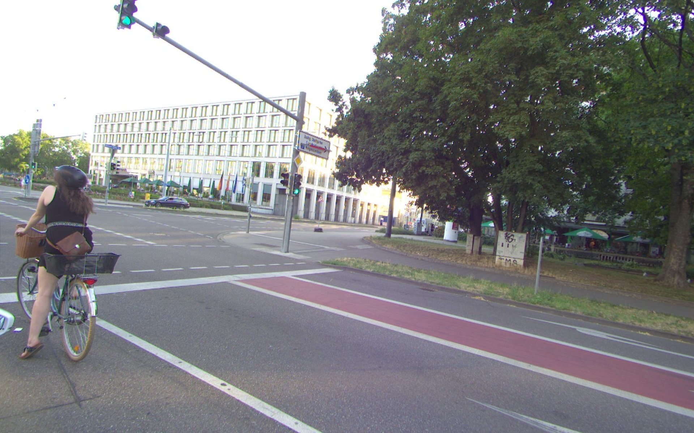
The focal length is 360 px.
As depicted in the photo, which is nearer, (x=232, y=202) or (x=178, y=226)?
(x=178, y=226)

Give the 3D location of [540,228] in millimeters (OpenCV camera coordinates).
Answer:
(18894, 222, 35010)

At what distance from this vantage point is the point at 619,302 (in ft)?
36.5

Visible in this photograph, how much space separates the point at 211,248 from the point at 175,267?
16.7ft

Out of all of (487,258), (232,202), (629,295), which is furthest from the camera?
(232,202)

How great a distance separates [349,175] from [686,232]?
14.4 m

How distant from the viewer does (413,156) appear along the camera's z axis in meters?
13.5

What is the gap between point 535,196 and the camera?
40.9ft

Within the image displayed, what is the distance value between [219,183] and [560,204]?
217ft

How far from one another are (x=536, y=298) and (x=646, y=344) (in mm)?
2791

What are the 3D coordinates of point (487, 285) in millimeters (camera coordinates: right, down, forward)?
(4574, 1869, 11704)

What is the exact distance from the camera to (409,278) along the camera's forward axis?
1125cm

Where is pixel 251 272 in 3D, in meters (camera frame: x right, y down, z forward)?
(-2.51, 1.15, 9.24)

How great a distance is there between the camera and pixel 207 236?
1745 cm

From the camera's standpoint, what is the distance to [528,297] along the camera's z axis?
970 centimetres

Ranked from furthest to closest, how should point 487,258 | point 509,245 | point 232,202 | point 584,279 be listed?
point 232,202, point 487,258, point 509,245, point 584,279

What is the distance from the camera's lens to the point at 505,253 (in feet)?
51.9

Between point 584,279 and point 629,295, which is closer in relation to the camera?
point 629,295

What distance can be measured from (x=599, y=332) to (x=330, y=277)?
20.9 feet

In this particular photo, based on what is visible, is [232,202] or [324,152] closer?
[324,152]

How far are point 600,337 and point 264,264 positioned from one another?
28.0 ft

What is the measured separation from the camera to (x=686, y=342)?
24.7 feet

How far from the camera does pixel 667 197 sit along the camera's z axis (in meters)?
15.1
